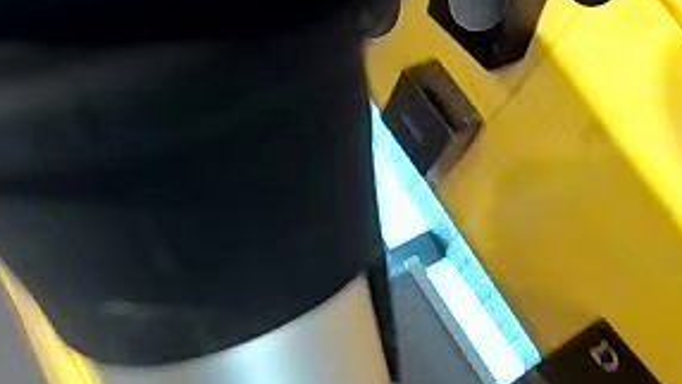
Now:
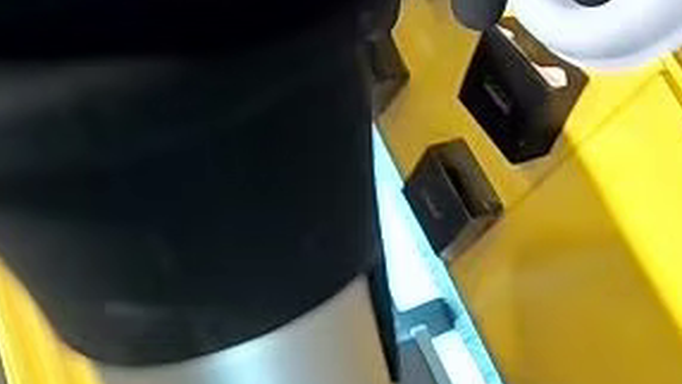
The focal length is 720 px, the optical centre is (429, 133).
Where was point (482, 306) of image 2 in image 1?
[471, 221]
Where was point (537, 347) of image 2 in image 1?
[531, 250]
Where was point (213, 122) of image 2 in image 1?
on the gripper
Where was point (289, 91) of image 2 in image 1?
on the gripper
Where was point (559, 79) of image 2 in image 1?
out of view
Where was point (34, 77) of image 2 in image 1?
on the gripper
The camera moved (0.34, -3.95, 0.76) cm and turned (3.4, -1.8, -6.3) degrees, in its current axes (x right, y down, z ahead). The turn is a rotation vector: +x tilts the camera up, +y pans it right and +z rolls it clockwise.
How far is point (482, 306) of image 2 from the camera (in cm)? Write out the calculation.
Match in image 1: (471, 221)
Lens distortion: small
Without the rotation = (471, 221) rotated by (-3.4, 1.8, 6.3) degrees = (482, 270)
Shift in y = 270 - 306 = -36 px
Pixels from centre = 270 - 133 = 137 px
Depth = (focal length * move down - pixels from centre * move ahead) / shift = (720 * (-3.95) - 137 * 0.76) / (-36) = (-2844 - 104.12) / (-36) = -2948.12 / (-36) = 81.9 cm
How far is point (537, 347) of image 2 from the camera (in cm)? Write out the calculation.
Match in image 1: (531, 250)
Lens distortion: small
Without the rotation = (531, 250) rotated by (-3.4, 1.8, 6.3) degrees = (539, 307)
Shift in y = 307 - 347 = -40 px
Pixels from centre = 307 - 133 = 174 px
Depth = (focal length * move down - pixels from centre * move ahead) / shift = (720 * (-3.95) - 174 * 0.76) / (-40) = (-2844 - 132.24) / (-40) = -2976.24 / (-40) = 74.4 cm
